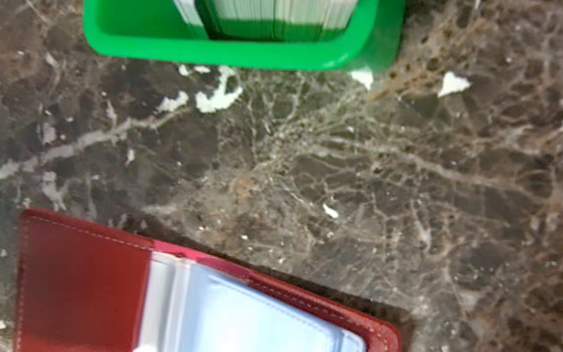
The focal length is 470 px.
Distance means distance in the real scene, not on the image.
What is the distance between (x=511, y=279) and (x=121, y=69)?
0.555 ft

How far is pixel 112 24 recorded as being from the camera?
0.156m

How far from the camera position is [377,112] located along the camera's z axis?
0.475 feet

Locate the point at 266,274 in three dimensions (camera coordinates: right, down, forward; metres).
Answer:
(-0.004, 0.032, 0.159)

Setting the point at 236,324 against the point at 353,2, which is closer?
the point at 353,2

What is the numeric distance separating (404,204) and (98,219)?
0.136 m

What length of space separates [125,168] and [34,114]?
0.067 meters

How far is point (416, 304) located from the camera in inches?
5.21

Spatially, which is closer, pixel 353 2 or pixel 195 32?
pixel 353 2

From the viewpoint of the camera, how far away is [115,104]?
0.211m

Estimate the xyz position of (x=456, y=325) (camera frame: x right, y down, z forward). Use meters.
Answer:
(0.050, 0.040, 0.125)

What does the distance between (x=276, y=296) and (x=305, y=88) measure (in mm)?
65

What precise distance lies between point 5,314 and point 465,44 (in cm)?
24.2

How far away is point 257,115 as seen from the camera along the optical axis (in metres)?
0.170

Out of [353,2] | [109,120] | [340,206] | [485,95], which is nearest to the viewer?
[353,2]

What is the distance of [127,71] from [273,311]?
0.115 metres

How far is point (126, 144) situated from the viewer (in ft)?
0.676

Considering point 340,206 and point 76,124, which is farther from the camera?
point 76,124

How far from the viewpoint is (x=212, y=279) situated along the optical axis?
0.163m

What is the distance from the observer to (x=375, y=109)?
145 millimetres

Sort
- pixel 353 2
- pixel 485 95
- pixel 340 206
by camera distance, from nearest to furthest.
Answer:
pixel 353 2 → pixel 485 95 → pixel 340 206

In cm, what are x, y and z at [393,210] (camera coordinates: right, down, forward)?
(3.4, 1.0, 13.9)

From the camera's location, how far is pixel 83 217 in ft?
0.715
